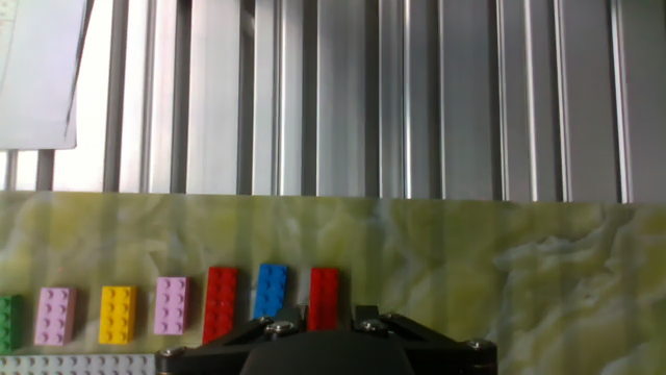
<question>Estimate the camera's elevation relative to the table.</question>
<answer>around 290 millimeters</answer>
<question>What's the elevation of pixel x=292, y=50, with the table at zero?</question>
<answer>around 0 millimeters</answer>
